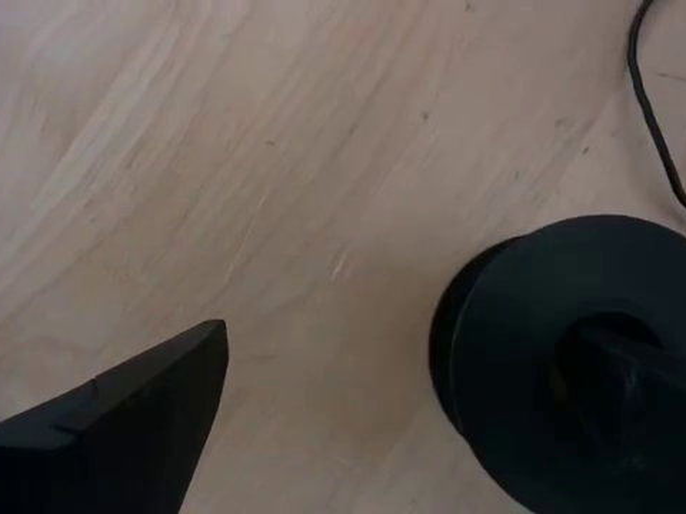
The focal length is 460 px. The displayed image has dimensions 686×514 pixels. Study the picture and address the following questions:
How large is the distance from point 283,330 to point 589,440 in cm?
8.0

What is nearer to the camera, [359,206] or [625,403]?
[625,403]

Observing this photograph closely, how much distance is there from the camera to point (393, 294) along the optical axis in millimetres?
133

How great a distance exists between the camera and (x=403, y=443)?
0.424ft

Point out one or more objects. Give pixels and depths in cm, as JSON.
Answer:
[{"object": "puck", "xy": [606, 286], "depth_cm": 9.6}]

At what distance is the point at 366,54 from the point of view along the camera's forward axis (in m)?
0.14

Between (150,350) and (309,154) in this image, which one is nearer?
(150,350)

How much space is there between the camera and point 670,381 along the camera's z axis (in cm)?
7.2

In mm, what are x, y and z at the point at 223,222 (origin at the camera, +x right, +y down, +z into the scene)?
(-35, -10, 136)

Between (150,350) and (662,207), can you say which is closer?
(150,350)

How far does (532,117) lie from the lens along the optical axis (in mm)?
135

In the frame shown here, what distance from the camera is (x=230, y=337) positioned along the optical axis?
13.3cm

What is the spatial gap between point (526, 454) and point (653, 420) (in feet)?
0.09

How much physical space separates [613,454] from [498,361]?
2.7 centimetres

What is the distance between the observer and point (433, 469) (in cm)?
12.8

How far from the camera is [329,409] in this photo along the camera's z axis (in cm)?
13.1

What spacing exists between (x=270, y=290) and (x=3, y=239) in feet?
0.27

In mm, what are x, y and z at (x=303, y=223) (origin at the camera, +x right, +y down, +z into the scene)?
(-11, -10, 135)
